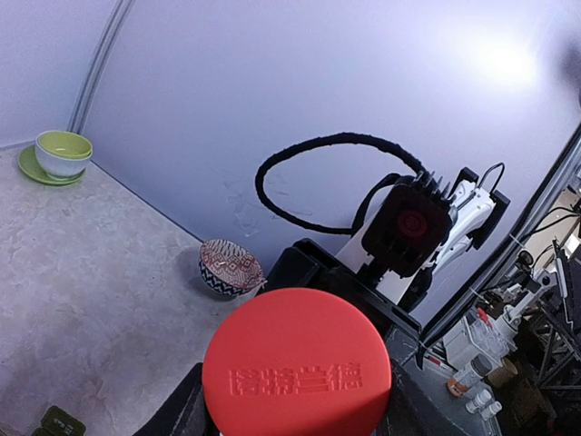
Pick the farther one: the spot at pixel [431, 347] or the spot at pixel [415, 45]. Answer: spot at pixel [431, 347]
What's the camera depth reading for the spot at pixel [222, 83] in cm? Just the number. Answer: 60.6
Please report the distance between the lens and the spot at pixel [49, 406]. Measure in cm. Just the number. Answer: 22.0
